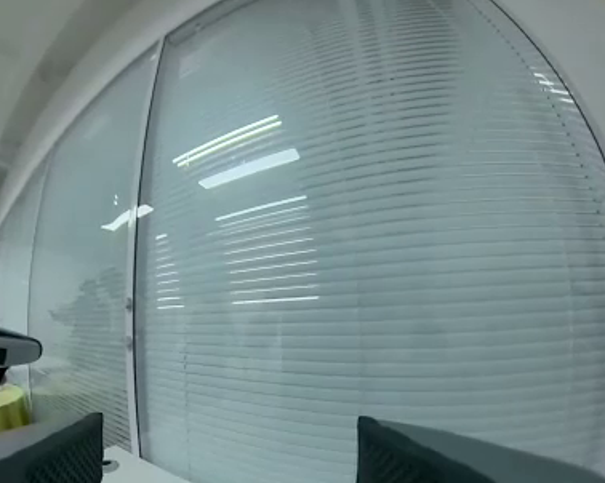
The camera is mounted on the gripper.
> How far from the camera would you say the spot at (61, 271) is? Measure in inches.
roughly 23.2 inches
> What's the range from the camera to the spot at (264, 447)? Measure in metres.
roughly 0.312 metres
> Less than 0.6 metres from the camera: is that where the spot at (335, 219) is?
yes
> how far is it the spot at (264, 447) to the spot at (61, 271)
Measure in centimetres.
roughly 89.7 centimetres
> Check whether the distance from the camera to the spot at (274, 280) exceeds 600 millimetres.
no
